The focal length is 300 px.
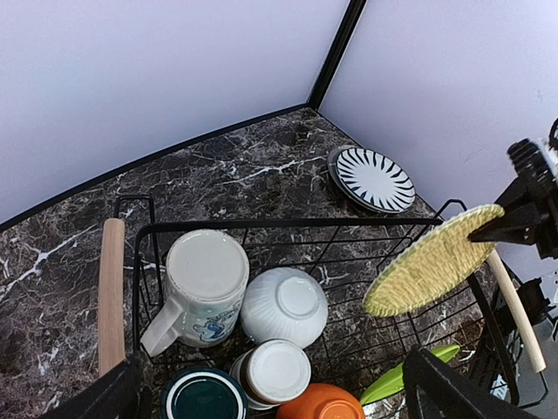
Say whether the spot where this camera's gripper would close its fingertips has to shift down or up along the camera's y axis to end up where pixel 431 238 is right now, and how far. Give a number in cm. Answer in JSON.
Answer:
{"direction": "up", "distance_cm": 3.2}

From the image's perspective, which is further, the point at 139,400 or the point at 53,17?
the point at 53,17

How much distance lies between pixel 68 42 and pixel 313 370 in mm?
559

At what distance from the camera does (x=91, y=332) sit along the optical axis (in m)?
0.319

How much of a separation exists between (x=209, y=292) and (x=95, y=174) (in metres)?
0.390

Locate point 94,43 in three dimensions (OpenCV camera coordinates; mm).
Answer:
(-245, -232, 320)

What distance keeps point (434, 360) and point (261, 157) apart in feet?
1.885

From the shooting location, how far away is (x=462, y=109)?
23.35 inches

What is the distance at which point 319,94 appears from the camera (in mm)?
852

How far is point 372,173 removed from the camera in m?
0.671

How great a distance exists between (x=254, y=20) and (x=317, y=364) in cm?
60.1

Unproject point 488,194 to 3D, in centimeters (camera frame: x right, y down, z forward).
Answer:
(55.5, -4.2, 62.5)

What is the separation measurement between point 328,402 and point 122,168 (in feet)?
1.634

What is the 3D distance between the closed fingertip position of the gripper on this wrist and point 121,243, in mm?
174

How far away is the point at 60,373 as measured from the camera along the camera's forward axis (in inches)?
10.68

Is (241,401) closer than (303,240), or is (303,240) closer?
(241,401)

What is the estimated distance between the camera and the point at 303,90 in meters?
0.813

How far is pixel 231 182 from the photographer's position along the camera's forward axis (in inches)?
21.81

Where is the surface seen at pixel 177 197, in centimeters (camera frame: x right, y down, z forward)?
(-16.1, -2.2, 49.6)

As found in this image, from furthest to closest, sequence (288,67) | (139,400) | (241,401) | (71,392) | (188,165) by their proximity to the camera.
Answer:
(288,67) → (188,165) → (71,392) → (241,401) → (139,400)

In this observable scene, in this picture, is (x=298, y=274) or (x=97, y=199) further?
(x=97, y=199)

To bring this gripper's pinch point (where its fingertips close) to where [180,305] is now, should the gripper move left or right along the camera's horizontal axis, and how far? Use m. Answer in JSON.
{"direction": "left", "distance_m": 0.083}

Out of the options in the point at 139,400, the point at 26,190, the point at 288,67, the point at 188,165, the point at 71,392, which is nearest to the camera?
the point at 139,400

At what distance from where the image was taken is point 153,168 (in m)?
0.521

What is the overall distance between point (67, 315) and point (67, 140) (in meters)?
0.269

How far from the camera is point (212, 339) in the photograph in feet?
1.017

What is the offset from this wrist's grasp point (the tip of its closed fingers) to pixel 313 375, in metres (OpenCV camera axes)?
(0.056, 0.173, 0.275)
